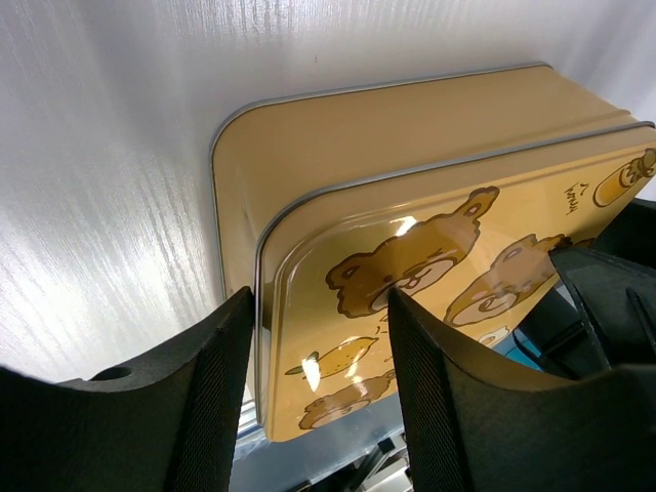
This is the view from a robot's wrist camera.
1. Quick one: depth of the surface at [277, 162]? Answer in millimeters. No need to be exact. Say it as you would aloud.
one hundred twenty millimetres
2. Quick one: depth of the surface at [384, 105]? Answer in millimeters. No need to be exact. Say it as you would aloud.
one hundred forty-seven millimetres
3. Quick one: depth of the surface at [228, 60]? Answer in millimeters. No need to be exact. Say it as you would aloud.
one hundred twenty millimetres
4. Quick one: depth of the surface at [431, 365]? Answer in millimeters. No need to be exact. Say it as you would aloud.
eighty-six millimetres
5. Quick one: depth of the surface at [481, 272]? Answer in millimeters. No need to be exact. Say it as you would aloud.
one hundred seventy-three millimetres
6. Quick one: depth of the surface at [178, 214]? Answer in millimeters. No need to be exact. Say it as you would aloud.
one hundred fifty-four millimetres
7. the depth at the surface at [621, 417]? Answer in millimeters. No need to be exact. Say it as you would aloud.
thirty-six millimetres
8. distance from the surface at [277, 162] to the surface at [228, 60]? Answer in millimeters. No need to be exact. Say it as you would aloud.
thirty-four millimetres
